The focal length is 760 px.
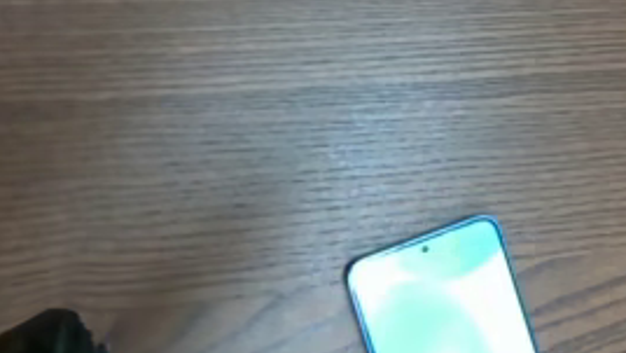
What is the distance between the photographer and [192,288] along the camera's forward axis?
0.347 metres

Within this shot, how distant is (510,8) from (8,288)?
10.01 inches

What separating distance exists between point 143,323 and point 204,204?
54mm

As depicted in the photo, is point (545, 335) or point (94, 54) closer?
point (94, 54)

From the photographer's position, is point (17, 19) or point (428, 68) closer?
point (17, 19)

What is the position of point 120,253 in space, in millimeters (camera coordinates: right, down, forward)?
(-78, 31, 343)

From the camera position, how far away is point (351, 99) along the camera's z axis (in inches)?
14.09

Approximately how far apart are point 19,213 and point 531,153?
22.8cm

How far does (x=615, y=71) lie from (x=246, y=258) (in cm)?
20.8

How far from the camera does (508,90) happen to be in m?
0.369

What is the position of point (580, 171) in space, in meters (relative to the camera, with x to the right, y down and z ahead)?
(0.136, -0.001, 0.373)

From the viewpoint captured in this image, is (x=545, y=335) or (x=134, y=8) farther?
(x=545, y=335)

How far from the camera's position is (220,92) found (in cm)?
35.0

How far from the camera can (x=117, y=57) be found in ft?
1.130

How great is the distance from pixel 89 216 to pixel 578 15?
250mm

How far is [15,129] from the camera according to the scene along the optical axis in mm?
339

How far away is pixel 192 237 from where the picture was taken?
1.139 ft

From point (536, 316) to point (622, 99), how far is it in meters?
0.121

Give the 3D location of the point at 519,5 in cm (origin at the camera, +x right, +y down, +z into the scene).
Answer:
(10.5, -8.7, 37.1)

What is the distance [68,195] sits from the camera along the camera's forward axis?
13.43 inches

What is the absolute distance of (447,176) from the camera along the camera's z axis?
363 millimetres
